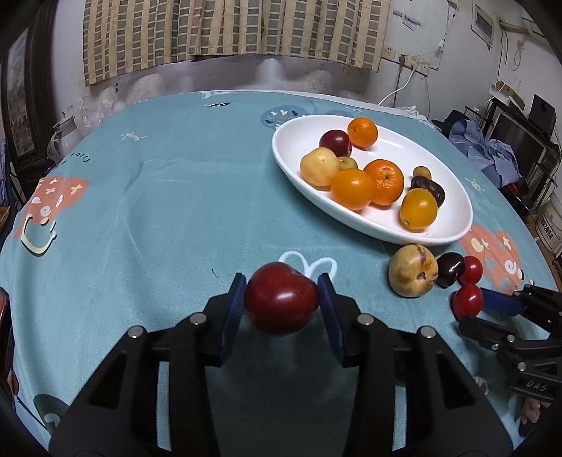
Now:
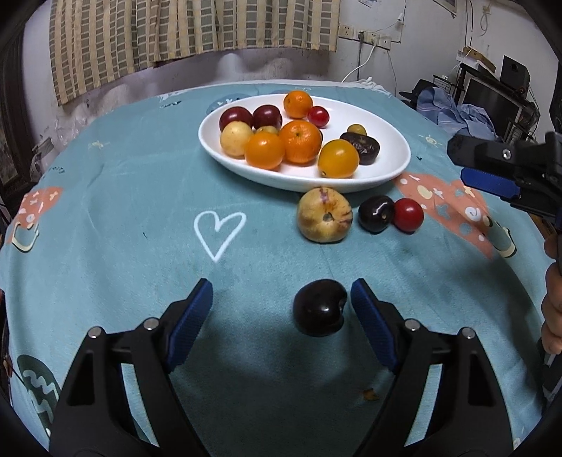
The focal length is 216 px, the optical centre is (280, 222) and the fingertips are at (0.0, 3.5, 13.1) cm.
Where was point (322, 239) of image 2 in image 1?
[409, 295]
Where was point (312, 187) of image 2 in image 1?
[406, 241]
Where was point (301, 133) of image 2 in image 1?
[390, 176]
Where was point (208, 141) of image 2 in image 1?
[286, 162]
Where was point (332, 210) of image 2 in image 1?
[427, 270]
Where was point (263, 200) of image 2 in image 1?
[350, 245]
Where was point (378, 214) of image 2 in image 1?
[453, 272]
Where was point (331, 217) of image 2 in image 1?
[423, 276]
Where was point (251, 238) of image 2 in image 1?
[346, 291]
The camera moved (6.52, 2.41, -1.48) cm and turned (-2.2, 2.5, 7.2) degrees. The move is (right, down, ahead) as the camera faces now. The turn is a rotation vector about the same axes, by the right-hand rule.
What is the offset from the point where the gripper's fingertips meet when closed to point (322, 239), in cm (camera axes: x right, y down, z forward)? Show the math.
Same point in image 1: (409, 295)
Lens distortion: too large to triangulate
Estimated depth ≈ 15.2 cm
Right of the camera = (x − centre x) × depth ÷ focal length = (322 − 280) × 15.2 ÷ 216 = 3.0 cm
Down from the camera = (y − centre y) × depth ÷ focal length = (239 − 222) × 15.2 ÷ 216 = 1.2 cm
From the fingertips = (right, down, depth) − fingertips = (3.0, 1.2, 15.2) − (0.0, 3.5, 13.1) = (3.0, -2.3, 2.1) cm
Between the fingers? no
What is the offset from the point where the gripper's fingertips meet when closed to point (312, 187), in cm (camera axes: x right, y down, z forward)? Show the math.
Same point in image 1: (406, 241)
Lens distortion: too large to triangulate
Estimated depth ≈ 16.0 cm
Right of the camera = (x − centre x) × depth ÷ focal length = (312 − 280) × 16.0 ÷ 216 = 2.4 cm
Down from the camera = (y − centre y) × depth ÷ focal length = (187 − 222) × 16.0 ÷ 216 = -2.6 cm
From the fingertips = (right, down, depth) − fingertips = (2.4, -2.6, 16.0) − (0.0, 3.5, 13.1) = (2.4, -6.1, 2.9) cm
Between the fingers? no
